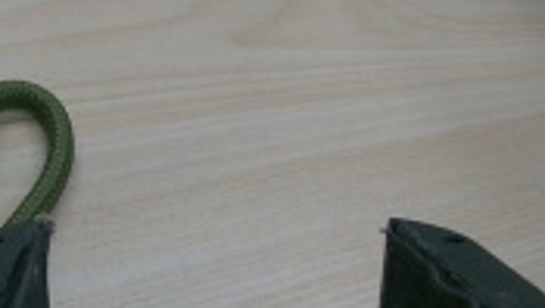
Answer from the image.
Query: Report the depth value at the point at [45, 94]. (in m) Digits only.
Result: 0.179
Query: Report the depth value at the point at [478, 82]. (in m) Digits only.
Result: 0.274
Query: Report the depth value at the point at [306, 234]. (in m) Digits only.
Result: 0.192
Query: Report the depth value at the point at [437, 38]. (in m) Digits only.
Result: 0.284
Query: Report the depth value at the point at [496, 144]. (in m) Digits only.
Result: 0.252
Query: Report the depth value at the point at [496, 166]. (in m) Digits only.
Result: 0.244
